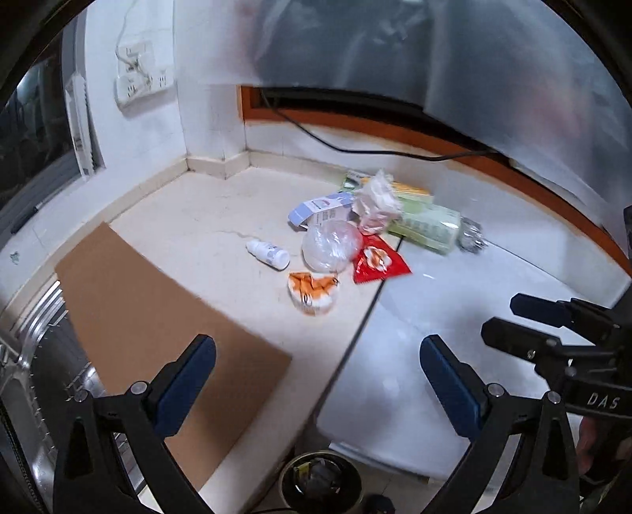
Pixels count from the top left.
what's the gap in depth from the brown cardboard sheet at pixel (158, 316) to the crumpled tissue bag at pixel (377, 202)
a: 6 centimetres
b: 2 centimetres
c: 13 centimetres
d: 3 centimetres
a
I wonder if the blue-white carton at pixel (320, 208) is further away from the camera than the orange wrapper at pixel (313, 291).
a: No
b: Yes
b
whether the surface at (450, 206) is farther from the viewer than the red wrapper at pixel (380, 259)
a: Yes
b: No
a
